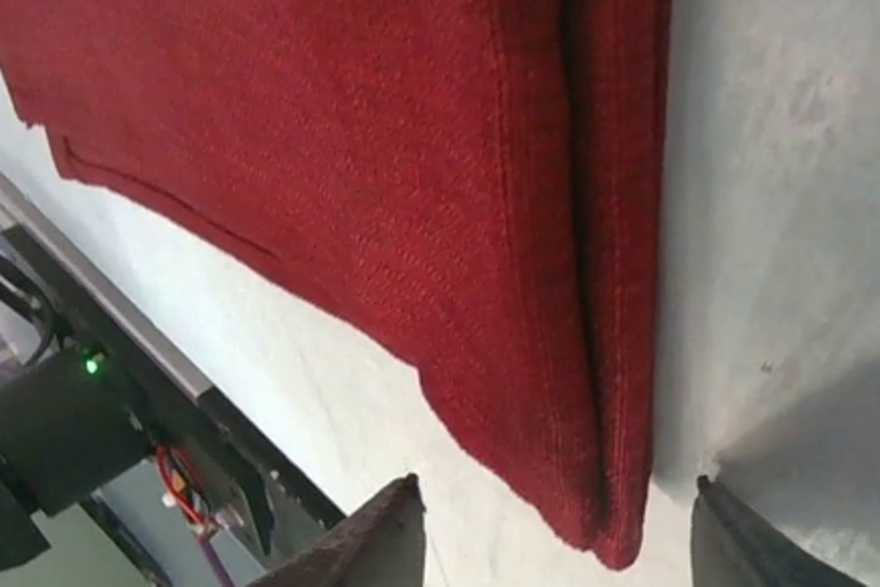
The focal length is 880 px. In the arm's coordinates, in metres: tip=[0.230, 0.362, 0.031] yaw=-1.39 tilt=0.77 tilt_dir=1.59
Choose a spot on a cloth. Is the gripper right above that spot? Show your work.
Cloth: at (359, 81)
Where the gripper would land: (569, 483)
Offset right in the picture: about -0.051 m
Offset up in the picture: about 0.054 m
Picture right, in the arm's axes = (cos(yaw), sin(yaw)) = (cos(-1.39), sin(-1.39)) = (0.180, -0.984)
Picture up, in the arm's axes = (-sin(yaw), cos(yaw)) = (0.984, 0.180)
Move = offset right * picture right + offset up * picture up = -0.051 * (0.180, -0.984) + 0.054 * (0.984, 0.180) = (0.044, 0.060) m
Goal = tip + move = (0.230, 0.362) + (0.044, 0.060) = (0.274, 0.422) m
Distance to move = sqrt(0.044^2 + 0.060^2) = 0.074 m
Lined up (within 0.02 m)? 0.074 >= 0.02, so no
